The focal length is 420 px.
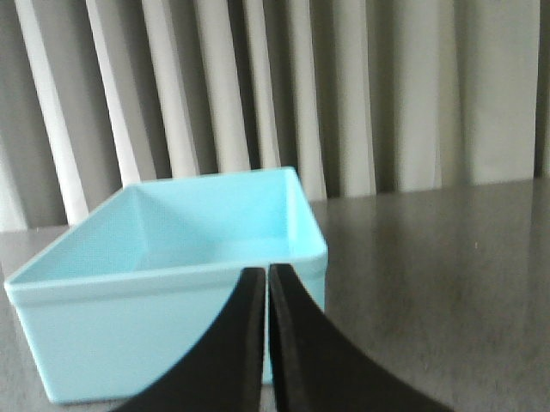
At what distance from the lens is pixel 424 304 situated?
416 millimetres

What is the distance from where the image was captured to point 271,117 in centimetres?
75.0

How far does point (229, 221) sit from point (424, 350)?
0.333 m

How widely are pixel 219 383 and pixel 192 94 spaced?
72.8 cm

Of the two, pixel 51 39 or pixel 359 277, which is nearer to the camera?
pixel 359 277

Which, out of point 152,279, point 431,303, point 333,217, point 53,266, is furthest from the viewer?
point 333,217

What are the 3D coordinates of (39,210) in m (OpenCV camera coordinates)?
(-0.455, 0.046, 0.820)

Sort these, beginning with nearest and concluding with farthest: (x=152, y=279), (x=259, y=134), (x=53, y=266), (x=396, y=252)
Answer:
(x=152, y=279) → (x=53, y=266) → (x=396, y=252) → (x=259, y=134)

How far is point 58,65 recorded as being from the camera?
0.714 m

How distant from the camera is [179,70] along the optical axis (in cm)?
72.5

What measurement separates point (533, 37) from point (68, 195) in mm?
863

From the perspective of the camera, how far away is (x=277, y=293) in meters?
0.099

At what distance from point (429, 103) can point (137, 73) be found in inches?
20.35

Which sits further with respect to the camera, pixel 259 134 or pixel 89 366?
pixel 259 134

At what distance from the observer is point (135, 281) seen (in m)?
0.299

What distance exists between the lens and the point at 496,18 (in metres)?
0.720

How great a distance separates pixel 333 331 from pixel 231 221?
535 mm

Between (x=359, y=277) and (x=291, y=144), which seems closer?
(x=359, y=277)

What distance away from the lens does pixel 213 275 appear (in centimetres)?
30.0

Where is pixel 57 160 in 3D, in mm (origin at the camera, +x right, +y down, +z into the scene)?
(-392, -48, 762)

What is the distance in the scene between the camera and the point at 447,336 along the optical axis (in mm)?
364

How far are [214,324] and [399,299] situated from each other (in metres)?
0.382

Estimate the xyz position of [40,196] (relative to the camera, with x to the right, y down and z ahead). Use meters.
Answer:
(-0.453, 0.019, 0.820)
